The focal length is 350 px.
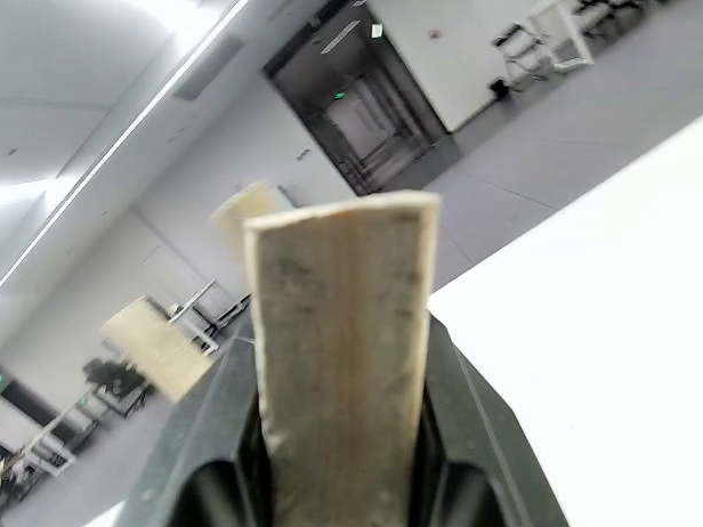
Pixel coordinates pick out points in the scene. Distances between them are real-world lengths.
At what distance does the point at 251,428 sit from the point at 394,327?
29mm

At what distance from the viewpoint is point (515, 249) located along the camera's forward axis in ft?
1.36

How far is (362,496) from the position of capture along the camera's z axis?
6.0 cm

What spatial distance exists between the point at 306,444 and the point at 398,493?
0.062 feet

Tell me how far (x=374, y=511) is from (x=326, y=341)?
0.109 ft

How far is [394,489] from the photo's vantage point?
0.195ft

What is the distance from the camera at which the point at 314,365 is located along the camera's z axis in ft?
0.18

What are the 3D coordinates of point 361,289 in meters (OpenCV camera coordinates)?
(0.002, 0.004, 0.055)

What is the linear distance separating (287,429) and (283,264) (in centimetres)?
2.8

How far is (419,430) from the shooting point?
5.9 centimetres

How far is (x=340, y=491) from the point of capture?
0.06 metres

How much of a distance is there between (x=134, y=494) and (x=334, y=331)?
0.04m

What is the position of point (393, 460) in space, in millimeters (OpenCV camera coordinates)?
(7, 34, 58)

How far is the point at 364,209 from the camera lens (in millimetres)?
52

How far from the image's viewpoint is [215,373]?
0.06 metres

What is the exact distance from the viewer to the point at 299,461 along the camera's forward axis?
58 millimetres

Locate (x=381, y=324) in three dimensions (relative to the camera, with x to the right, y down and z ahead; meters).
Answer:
(0.005, 0.010, 0.056)
